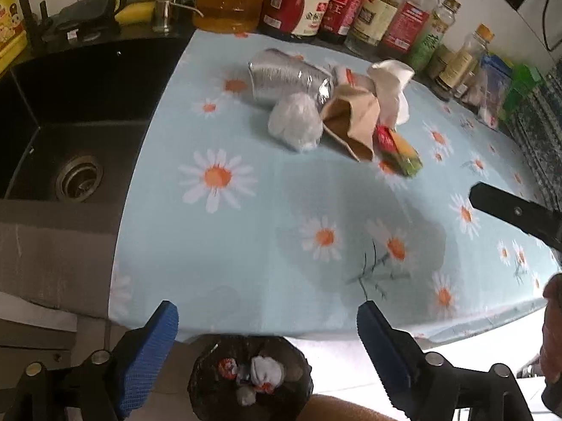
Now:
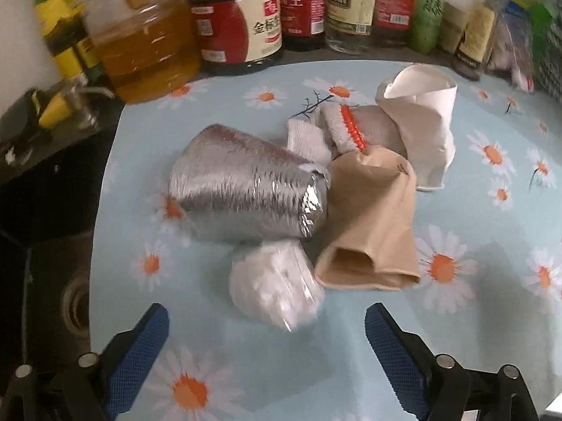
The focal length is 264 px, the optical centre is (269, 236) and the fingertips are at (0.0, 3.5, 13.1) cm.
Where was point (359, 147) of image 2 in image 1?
[351, 84]
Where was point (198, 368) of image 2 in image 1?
[228, 163]
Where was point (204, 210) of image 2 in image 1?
[262, 79]
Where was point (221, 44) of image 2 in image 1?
[281, 16]
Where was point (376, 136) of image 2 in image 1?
[362, 85]
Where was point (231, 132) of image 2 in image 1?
[285, 55]
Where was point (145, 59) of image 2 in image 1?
[228, 5]
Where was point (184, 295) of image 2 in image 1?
[230, 124]
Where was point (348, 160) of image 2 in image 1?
[344, 87]
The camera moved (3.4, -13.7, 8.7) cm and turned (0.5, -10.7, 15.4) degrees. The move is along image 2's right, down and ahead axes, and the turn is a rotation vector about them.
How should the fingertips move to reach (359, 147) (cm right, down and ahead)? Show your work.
Same point in image 1: (351, 84)
Lens distortion: too large to triangulate
Depth ≈ 15.4 cm
Right of the camera ≈ 5.7 cm
Down from the camera ≈ -5.6 cm
From the fingertips = (right, down, depth) - fingertips = (5.7, -5.6, 15.4) - (0.0, 3.5, 13.1) = (5.7, -9.1, 2.3) cm
Between the fingers? no
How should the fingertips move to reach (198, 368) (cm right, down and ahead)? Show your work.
Same point in image 1: (228, 163)
Lens distortion: too large to triangulate
Depth ≈ 14.1 cm
Right of the camera ≈ -4.3 cm
Down from the camera ≈ 8.0 cm
From the fingertips = (right, down, depth) - fingertips = (-4.3, 8.0, 14.1) - (0.0, 3.5, 13.1) = (-4.3, 4.5, 1.0) cm
Between the fingers? no
